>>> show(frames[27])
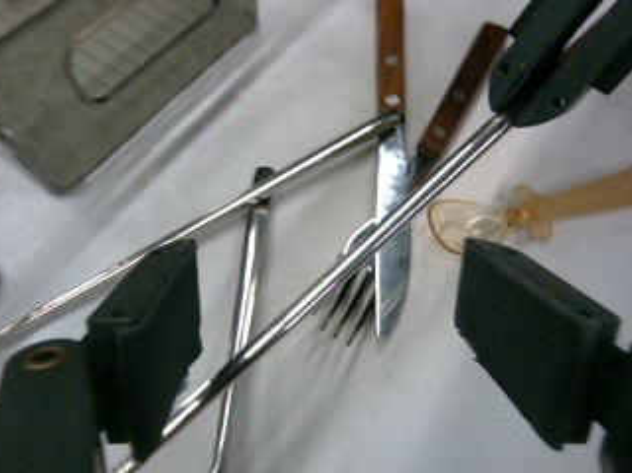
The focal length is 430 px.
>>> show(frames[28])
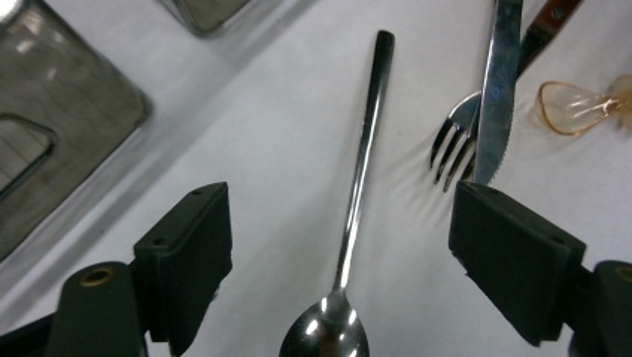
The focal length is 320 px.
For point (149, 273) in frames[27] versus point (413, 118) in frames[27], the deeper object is point (413, 118) in frames[27].
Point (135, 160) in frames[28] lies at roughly 15.5cm from the camera.
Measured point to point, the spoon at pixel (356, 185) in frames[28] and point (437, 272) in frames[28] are 5.4cm apart.
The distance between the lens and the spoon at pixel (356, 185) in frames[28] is 15.4cm.
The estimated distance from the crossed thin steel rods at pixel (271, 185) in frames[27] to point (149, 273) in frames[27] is 12.1cm.
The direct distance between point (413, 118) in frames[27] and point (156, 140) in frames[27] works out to 13.0cm.
